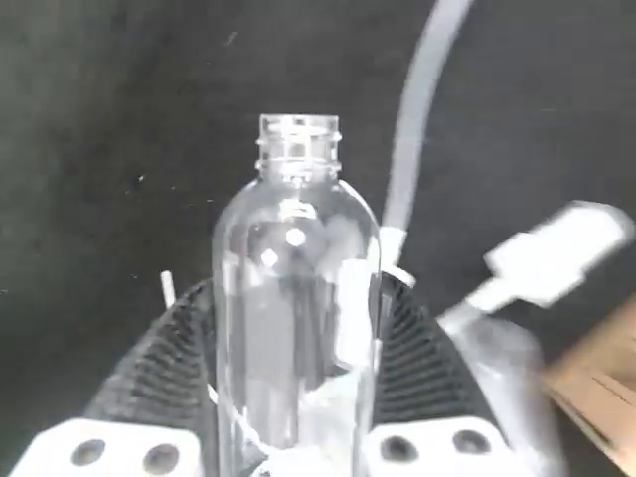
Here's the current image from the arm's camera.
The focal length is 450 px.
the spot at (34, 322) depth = 0.192 m.
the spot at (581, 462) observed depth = 0.200 m.
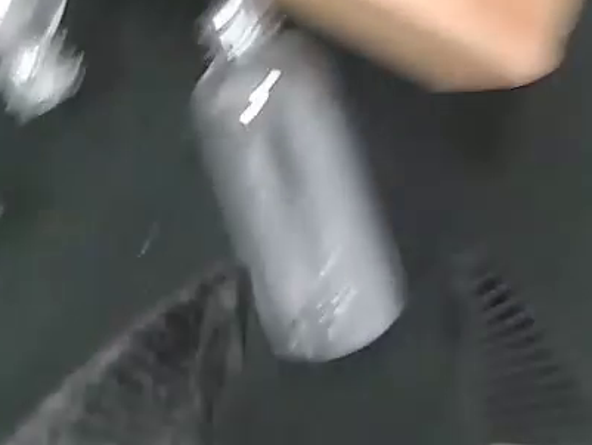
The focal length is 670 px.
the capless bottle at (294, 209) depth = 0.218 m.
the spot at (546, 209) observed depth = 0.268 m.
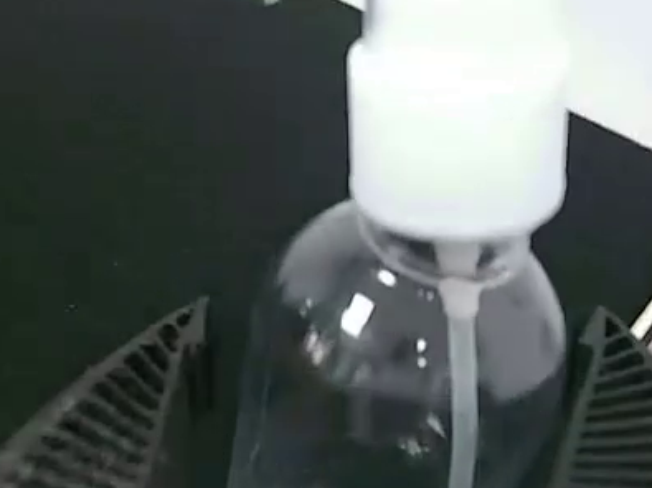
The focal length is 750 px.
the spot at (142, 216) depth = 0.228 m.
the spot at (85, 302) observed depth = 0.201 m.
